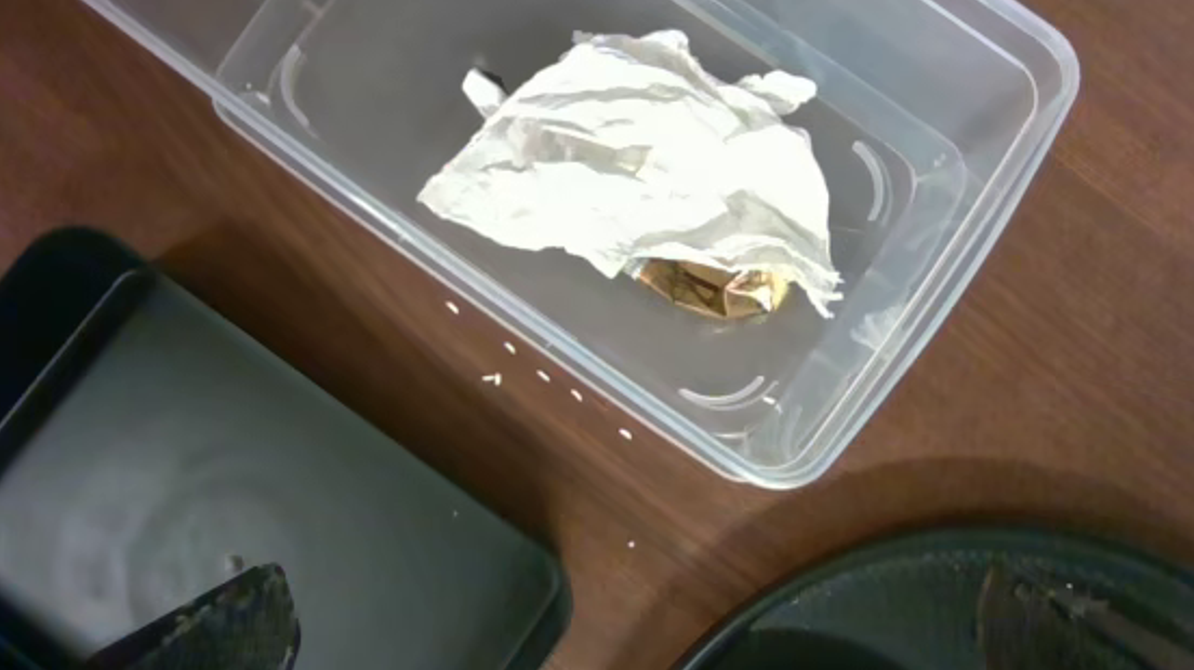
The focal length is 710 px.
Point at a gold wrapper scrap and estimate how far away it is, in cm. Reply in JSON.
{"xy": [723, 295], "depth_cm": 30.0}
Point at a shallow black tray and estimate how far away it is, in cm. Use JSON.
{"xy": [853, 638], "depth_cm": 31.0}
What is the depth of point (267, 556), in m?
0.313
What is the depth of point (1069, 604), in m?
0.078
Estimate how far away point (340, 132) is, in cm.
33.9
